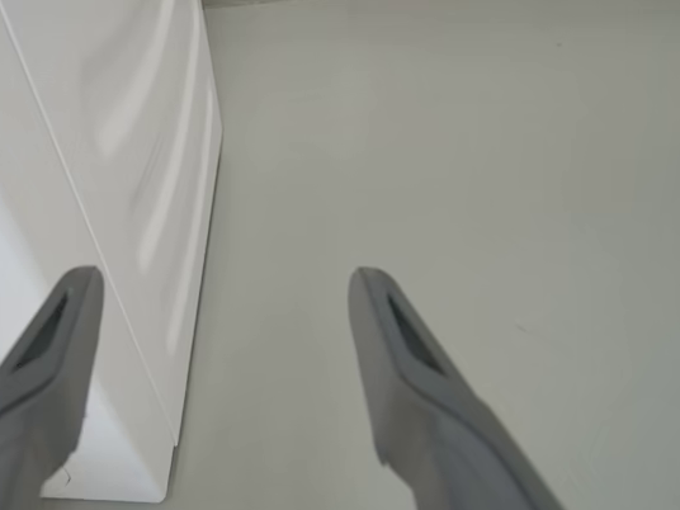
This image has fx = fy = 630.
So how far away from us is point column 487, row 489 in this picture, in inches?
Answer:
Maybe 2.9 inches.
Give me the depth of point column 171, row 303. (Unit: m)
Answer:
It's about 0.482 metres away.
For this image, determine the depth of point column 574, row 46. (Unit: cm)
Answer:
Approximately 90.3 centimetres.
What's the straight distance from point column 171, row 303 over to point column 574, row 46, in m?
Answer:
It comes to 0.686 metres.
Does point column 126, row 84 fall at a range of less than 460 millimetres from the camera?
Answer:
Yes.
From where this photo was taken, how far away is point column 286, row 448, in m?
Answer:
About 0.508 metres.
